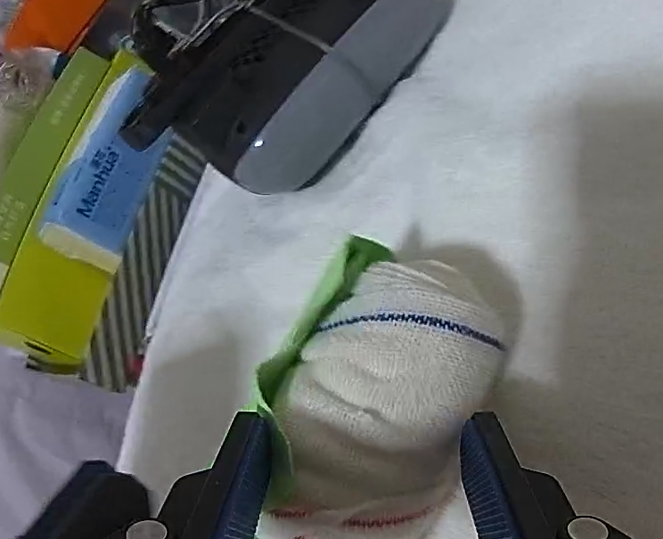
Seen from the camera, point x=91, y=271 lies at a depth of 40.6 cm.
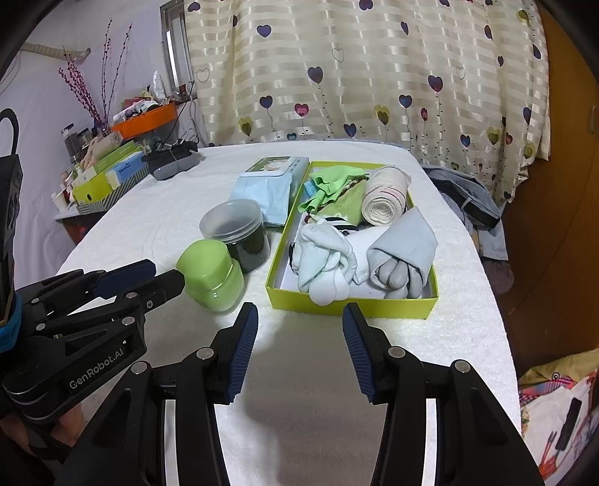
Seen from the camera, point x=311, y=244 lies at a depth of 18.1 cm.
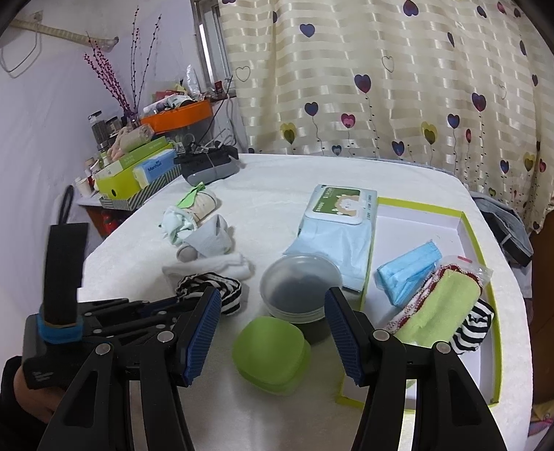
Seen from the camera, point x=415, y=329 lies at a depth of 13.9 cm.
